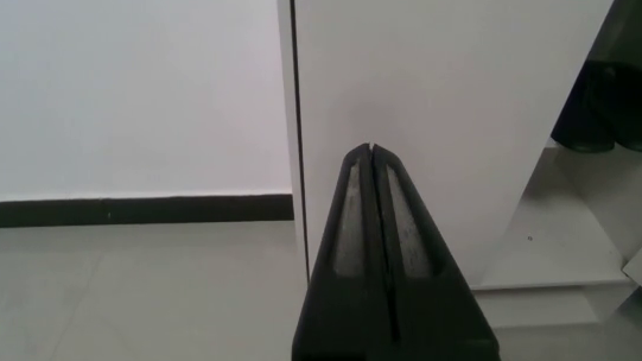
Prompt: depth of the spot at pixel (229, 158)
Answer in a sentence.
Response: The distance from the camera to the spot at pixel (229, 158) is 0.688 m.

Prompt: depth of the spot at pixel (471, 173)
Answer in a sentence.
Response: The distance from the camera to the spot at pixel (471, 173) is 0.367 m.

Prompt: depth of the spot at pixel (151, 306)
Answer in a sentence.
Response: The distance from the camera to the spot at pixel (151, 306) is 0.664 m.

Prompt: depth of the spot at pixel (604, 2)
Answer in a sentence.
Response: The distance from the camera to the spot at pixel (604, 2) is 0.258 m.

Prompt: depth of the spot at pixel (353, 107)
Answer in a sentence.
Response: The distance from the camera to the spot at pixel (353, 107) is 0.306 m.

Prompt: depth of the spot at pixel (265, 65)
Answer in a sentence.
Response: The distance from the camera to the spot at pixel (265, 65) is 0.569 m.

